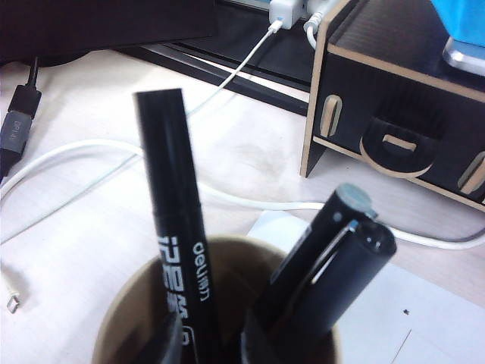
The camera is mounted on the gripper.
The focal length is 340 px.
How far off are the gripper fingertips from the blue wet-wipe pack at x=462, y=17 (centimetres)?
15.8

